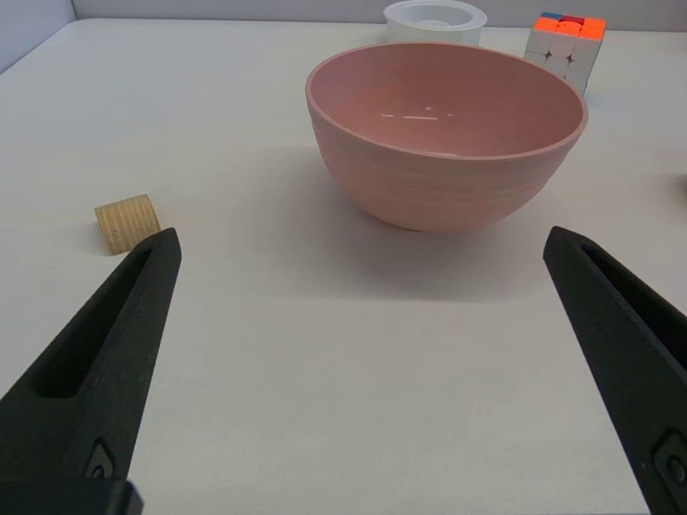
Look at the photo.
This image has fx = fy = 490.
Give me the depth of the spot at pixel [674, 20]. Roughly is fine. approximately 59cm
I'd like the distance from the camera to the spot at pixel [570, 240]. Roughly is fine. approximately 11cm
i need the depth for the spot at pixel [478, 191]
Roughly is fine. approximately 22cm
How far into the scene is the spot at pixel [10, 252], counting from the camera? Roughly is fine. approximately 26cm
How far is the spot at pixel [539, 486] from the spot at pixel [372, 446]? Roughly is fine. approximately 6cm
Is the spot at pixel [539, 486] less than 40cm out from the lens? yes
